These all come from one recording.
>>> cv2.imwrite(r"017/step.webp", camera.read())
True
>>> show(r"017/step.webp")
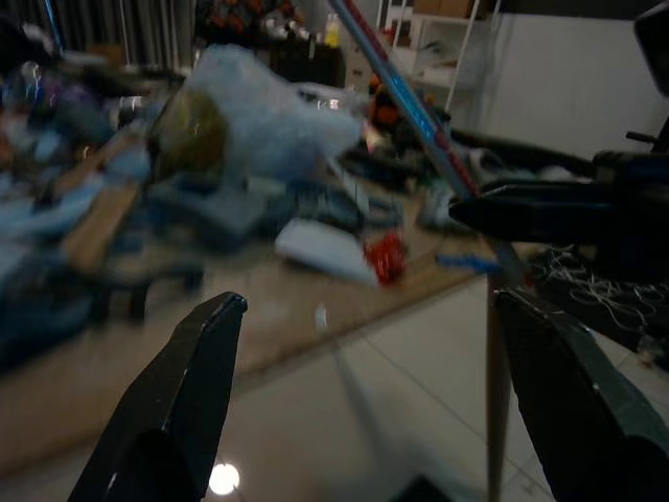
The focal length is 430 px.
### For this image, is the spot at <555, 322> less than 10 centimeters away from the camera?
yes

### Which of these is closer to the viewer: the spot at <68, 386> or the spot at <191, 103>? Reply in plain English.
The spot at <68, 386> is nearer.

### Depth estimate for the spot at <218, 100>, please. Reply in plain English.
The camera is 38.2 centimeters from the spot at <218, 100>.

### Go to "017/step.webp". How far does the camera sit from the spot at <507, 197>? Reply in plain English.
21.6 centimeters or so.

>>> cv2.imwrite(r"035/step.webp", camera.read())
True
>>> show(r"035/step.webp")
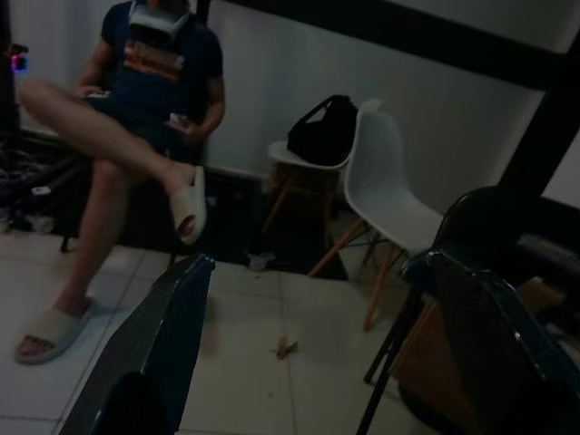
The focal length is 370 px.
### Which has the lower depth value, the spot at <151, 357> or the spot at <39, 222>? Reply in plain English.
It's the spot at <151, 357>.

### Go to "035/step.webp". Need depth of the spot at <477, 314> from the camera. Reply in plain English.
The camera is 8.3 centimeters from the spot at <477, 314>.

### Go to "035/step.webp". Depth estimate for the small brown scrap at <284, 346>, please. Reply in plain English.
It's 119.2 centimeters away.

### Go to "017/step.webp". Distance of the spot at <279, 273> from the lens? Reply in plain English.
The spot at <279, 273> sits about 31.8 centimeters away.

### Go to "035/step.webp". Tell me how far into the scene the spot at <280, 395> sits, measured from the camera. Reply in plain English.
Its depth is about 102.5 centimeters.

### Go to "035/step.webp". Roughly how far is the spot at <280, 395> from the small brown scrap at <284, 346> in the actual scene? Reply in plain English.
They're about 18.4 centimeters apart.

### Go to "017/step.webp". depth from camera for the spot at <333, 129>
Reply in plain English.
It's 43.4 centimeters away.

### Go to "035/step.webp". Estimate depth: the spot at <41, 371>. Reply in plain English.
Maybe 91.0 centimeters.

